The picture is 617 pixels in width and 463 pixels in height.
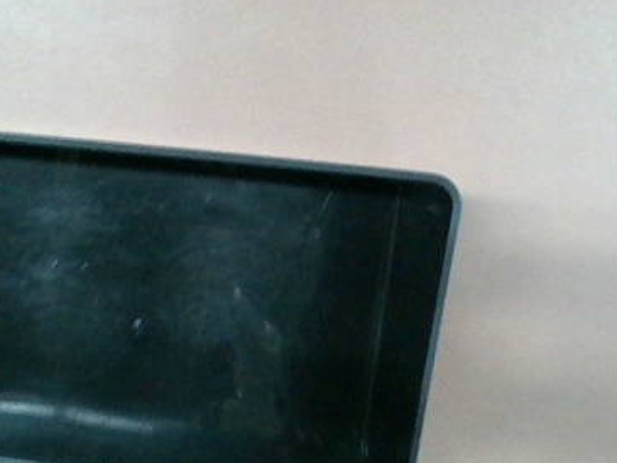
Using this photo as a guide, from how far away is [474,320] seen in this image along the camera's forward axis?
0.406 m

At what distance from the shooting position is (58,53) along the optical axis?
37.7 centimetres

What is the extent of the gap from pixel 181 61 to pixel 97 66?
5.1 cm

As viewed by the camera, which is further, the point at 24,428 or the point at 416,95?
the point at 24,428

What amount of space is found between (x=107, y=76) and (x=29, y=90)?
49mm

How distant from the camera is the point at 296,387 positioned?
412 millimetres

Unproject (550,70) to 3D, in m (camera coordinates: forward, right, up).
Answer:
(0.383, 0.133, 0.090)

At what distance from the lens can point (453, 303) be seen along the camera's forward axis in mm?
404

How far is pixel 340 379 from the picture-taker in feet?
1.347

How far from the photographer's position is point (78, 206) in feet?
1.281

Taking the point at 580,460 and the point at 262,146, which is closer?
the point at 262,146

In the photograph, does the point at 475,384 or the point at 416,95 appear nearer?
the point at 416,95

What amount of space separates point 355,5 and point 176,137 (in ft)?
0.415

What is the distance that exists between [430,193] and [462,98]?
3.23 inches

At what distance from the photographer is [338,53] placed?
1.245 ft

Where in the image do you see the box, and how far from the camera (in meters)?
[114, 149], 0.329 meters

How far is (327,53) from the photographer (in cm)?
37.9

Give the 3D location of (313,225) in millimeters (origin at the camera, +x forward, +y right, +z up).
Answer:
(395, 2, 3)
